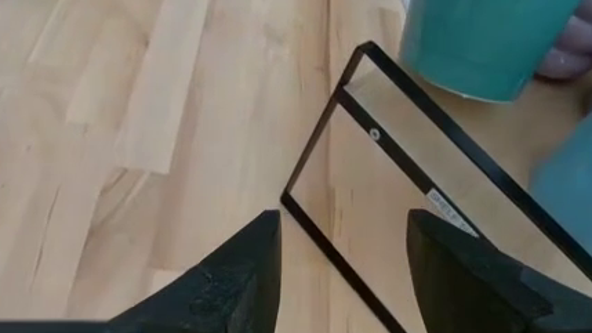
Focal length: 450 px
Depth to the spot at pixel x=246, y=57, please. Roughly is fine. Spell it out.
four hundred fifty-eight millimetres

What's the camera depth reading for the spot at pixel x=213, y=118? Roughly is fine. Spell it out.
four hundred ten millimetres

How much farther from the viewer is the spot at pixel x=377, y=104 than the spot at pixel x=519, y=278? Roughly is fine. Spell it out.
one hundred eighty-two millimetres

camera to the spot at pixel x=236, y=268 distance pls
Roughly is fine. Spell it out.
seventy-four millimetres

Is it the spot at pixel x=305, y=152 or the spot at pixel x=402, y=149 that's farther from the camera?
the spot at pixel x=305, y=152

